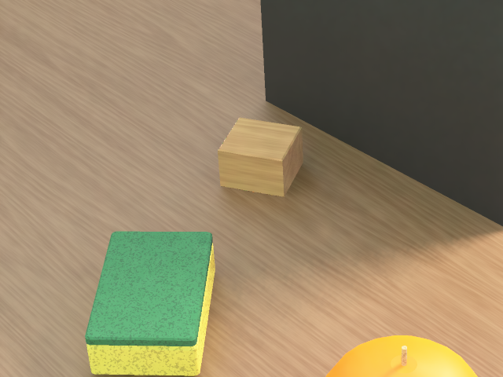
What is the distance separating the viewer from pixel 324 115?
33.40 inches

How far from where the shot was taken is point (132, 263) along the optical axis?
2.327 ft

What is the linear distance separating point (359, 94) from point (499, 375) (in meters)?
0.225

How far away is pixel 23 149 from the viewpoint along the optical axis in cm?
85.8

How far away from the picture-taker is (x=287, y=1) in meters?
0.824

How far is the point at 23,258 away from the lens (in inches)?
30.06

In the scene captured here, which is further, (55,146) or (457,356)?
(55,146)

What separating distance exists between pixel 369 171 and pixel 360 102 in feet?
0.148

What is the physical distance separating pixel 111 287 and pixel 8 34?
1.186 ft

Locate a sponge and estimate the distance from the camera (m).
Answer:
(152, 304), 0.680 m

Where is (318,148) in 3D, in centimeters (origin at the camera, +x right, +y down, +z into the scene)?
(4.5, -2.7, 84.2)

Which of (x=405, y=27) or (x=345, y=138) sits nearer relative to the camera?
(x=405, y=27)

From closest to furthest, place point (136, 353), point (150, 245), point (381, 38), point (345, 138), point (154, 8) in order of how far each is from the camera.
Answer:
point (136, 353) → point (150, 245) → point (381, 38) → point (345, 138) → point (154, 8)

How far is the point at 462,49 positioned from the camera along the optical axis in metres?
0.723

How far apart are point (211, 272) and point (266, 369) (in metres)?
0.074

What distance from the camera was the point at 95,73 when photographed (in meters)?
0.934

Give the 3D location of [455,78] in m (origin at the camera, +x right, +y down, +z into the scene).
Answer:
(0.119, -0.065, 0.738)

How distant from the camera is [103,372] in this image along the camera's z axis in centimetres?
67.6
